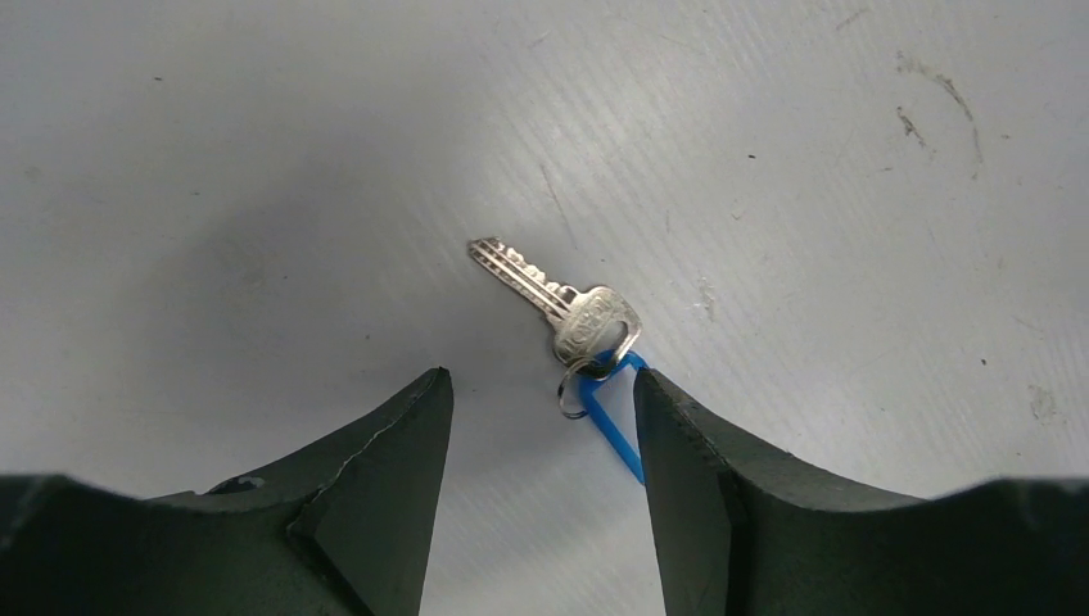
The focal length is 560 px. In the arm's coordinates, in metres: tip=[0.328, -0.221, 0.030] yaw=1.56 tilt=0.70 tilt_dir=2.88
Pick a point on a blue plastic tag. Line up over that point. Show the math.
Blue plastic tag: pixel (604, 420)
Spot straight below the gripper: (538, 368)
Gap right in the picture ≈ 0.020 m
Gap up in the picture ≈ -0.018 m
Picture right, in the arm's axes = (cos(yaw), sin(yaw)) = (cos(1.56), sin(1.56)) = (0.011, 1.000)
Picture up, in the arm's axes = (-sin(yaw), cos(yaw)) = (-1.000, 0.011)
Move = gap right * picture right + gap up * picture up = 0.020 * (0.011, 1.000) + (-0.018) * (-1.000, 0.011) = (0.018, 0.020) m
Goal = tip + move = (0.328, -0.221) + (0.018, 0.020) = (0.346, -0.201) m
Distance to move = sqrt(0.018^2 + 0.020^2) = 0.027 m
Lined up before the move (within 0.02 m)? 0.027 >= 0.02, so no
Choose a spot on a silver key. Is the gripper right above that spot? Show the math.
Silver key: pixel (552, 295)
Spot straight below the gripper: (538, 368)
Gap right in the picture ≈ 0.005 m
Gap up in the picture ≈ 0.021 m
Picture right, in the arm's axes = (cos(yaw), sin(yaw)) = (cos(1.56), sin(1.56)) = (0.011, 1.000)
Picture up, in the arm's axes = (-sin(yaw), cos(yaw)) = (-1.000, 0.011)
Move = gap right * picture right + gap up * picture up = 0.005 * (0.011, 1.000) + 0.021 * (-1.000, 0.011) = (-0.021, 0.005) m
Goal = tip + move = (0.328, -0.221) + (-0.021, 0.005) = (0.307, -0.216) m
Distance to move = sqrt((-0.021)^2 + 0.005^2) = 0.022 m
Lined up (within 0.02 m)? 0.022 >= 0.02, so no
